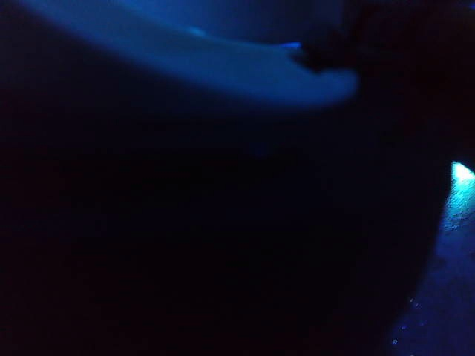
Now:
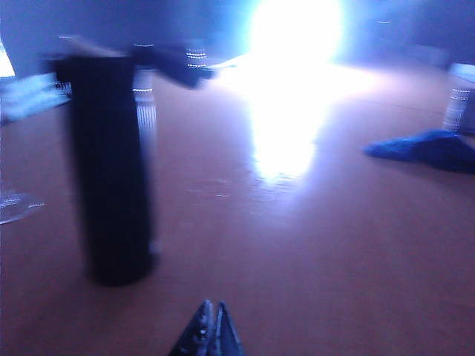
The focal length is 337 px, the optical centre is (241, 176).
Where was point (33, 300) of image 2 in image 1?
out of view
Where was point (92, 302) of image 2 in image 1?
out of view
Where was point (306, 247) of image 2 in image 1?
out of view
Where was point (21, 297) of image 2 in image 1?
out of view
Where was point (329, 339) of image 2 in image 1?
out of view
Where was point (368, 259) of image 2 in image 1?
out of view
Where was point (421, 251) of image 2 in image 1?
out of view
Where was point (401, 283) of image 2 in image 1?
out of view
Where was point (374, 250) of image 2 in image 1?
out of view
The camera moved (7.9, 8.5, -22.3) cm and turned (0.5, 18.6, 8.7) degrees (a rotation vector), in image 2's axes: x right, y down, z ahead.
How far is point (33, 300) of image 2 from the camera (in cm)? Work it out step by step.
Match in image 1: out of view, so can't triangulate
Depth ≈ 30.5 cm
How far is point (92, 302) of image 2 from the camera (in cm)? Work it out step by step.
Match in image 1: out of view, so can't triangulate
Depth ≈ 30.2 cm
